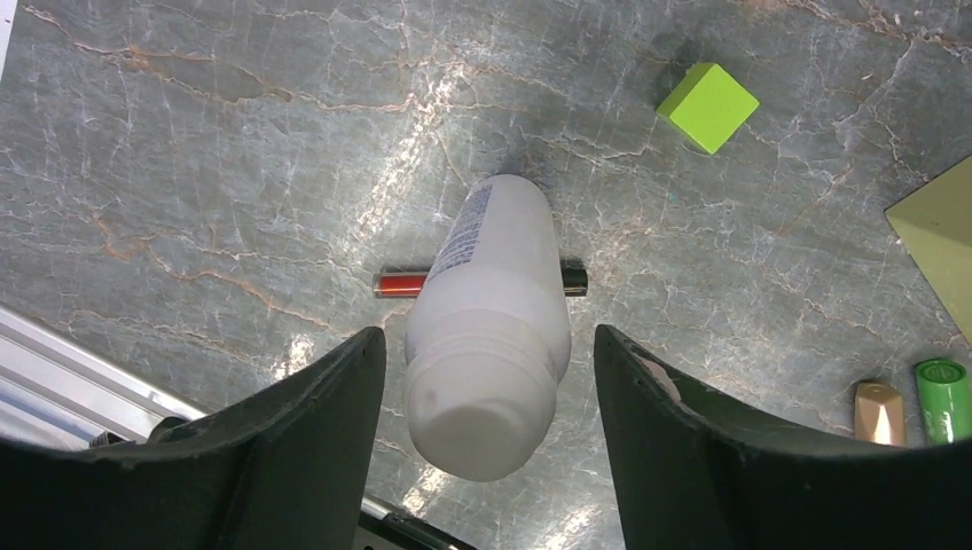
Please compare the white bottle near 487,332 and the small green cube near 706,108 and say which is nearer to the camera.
the white bottle
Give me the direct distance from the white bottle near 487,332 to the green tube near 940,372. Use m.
0.261 meters
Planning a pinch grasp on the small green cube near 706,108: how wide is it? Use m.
0.029 meters
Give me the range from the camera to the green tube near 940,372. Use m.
0.243 meters
